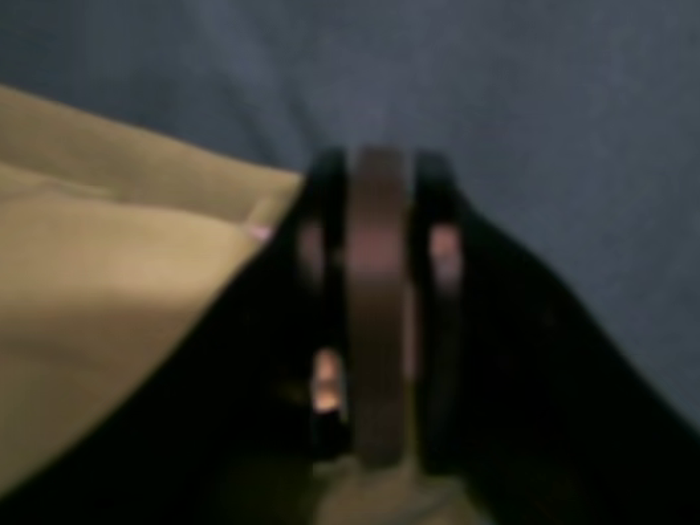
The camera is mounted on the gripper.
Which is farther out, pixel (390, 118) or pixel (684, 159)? Pixel (390, 118).
